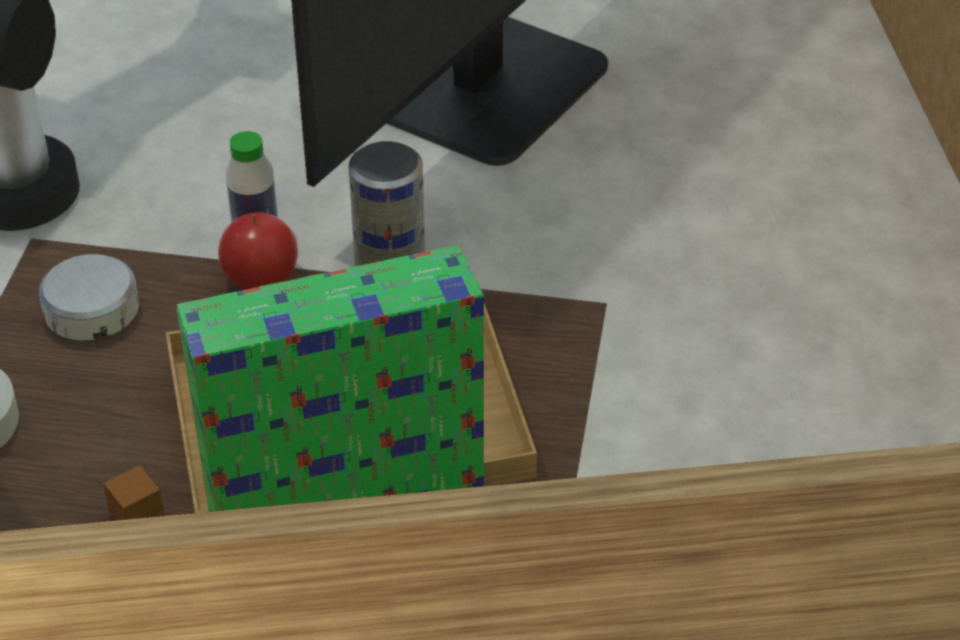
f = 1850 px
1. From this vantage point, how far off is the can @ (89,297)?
5.4 ft.
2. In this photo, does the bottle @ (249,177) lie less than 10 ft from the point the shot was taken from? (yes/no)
Yes.
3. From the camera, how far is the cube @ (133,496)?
4.8 ft.
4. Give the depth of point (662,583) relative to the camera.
3.1 ft.
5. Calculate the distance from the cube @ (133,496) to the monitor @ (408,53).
1.7 ft.
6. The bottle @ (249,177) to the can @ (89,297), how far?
0.6 ft.
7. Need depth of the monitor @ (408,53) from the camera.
5.7 ft.
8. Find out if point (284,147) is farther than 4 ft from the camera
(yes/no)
Yes.
